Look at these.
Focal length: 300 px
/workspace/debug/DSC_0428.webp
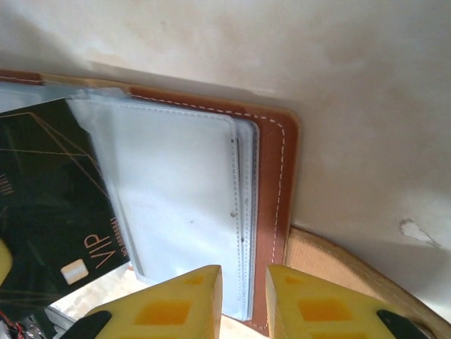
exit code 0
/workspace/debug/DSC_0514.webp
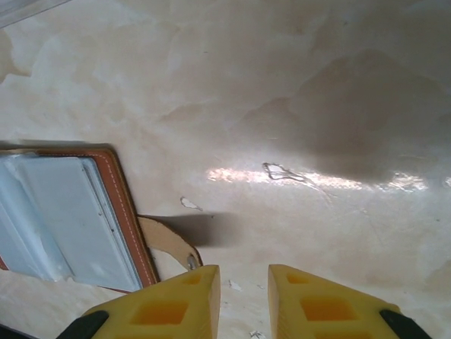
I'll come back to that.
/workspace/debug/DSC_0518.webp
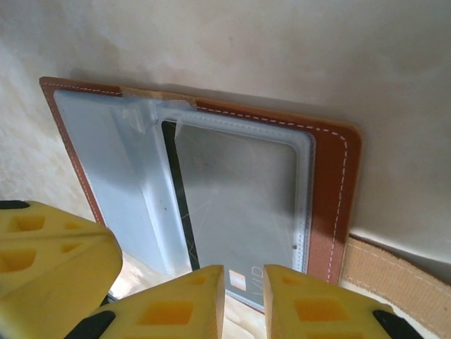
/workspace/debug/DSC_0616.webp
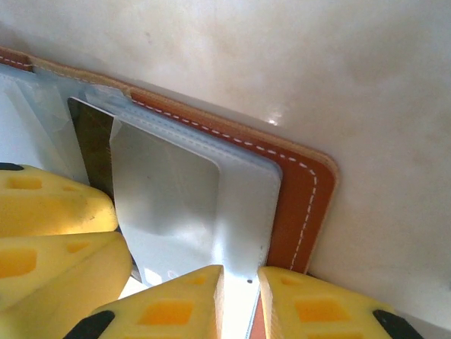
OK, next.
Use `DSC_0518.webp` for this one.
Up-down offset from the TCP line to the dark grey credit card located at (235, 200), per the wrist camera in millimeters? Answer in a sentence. To line the gripper up with the dark grey credit card located at (235, 200) in its own frame, it must move 14 millimeters up.
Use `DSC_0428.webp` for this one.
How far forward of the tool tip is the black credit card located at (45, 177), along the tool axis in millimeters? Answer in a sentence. Along the tool axis, the black credit card located at (45, 177) sits beyond the tool tip by 23 millimeters.
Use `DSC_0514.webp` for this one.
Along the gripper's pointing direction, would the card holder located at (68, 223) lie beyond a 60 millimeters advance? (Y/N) Y
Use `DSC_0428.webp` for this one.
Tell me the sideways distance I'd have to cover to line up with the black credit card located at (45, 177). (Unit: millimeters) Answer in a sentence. With respect to the gripper tips, the lateral displacement of the black credit card located at (45, 177) is 70 millimeters to the left.
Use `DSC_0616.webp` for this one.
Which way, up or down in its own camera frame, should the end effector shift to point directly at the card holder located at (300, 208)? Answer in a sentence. Pointing the TCP at the card holder located at (300, 208) means moving it in the image up.
